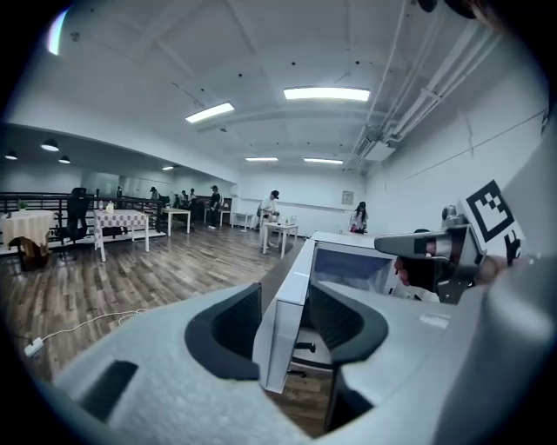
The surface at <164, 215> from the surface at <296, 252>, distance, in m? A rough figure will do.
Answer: Approximately 5.0m.
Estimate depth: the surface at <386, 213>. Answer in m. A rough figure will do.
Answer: Approximately 2.9m.
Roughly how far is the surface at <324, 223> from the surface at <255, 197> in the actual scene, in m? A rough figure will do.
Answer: Approximately 3.2m.
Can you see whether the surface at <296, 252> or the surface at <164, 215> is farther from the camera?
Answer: The surface at <164, 215>.
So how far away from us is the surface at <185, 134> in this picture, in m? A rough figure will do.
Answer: Approximately 3.0m.
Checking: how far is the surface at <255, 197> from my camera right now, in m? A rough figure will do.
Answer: Approximately 5.8m.
